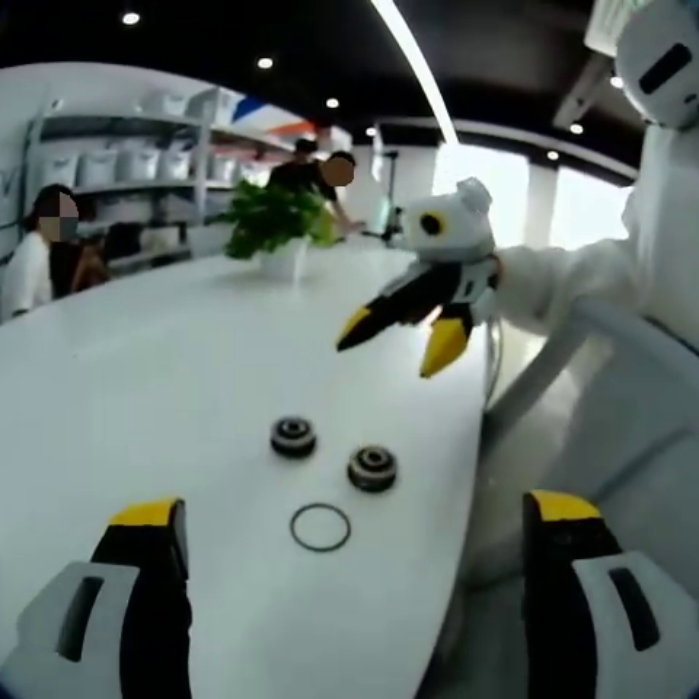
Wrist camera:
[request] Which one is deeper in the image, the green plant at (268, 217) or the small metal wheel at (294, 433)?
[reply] That would be the green plant.
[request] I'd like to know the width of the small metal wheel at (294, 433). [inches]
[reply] Roughly 1.5 in.
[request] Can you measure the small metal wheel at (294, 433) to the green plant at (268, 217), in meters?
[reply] My estimate is 0.686 m.
